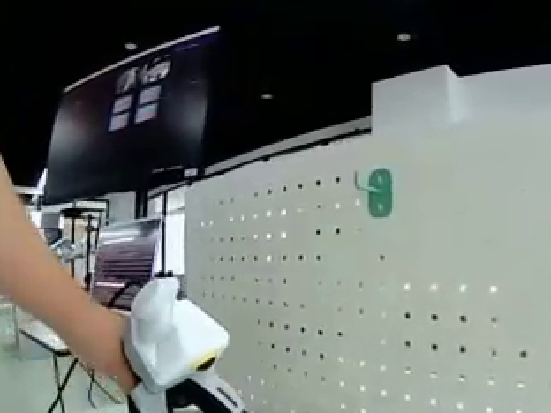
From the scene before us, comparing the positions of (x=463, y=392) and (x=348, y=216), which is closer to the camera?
(x=463, y=392)

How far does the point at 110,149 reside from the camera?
0.863 meters

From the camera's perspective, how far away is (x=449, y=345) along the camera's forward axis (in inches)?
10.46

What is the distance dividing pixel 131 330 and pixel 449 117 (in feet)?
9.373

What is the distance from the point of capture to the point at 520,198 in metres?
0.238

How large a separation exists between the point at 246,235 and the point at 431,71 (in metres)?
2.907

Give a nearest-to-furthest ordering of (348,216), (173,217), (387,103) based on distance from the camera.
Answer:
(348,216) < (387,103) < (173,217)

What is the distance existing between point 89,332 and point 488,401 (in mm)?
343

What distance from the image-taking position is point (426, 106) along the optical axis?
278.0cm

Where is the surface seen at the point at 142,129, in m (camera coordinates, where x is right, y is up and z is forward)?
(-0.318, 0.180, 0.822)

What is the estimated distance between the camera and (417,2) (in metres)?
2.287

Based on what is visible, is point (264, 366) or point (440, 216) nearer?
point (440, 216)

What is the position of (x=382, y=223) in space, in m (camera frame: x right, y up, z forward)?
(0.096, -0.015, 0.327)

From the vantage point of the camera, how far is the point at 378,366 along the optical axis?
314 millimetres

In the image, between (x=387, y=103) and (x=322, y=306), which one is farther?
(x=387, y=103)

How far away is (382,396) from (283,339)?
0.138 meters

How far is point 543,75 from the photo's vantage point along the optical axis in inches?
86.59

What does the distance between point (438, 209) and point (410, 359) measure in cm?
13.5

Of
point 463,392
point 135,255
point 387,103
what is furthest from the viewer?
point 387,103

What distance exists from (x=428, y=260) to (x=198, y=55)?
70.8cm

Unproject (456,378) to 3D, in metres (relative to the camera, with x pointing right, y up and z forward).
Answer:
(0.144, -0.142, 0.257)

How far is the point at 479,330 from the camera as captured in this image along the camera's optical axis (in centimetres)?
24.9

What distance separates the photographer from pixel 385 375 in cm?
30.7
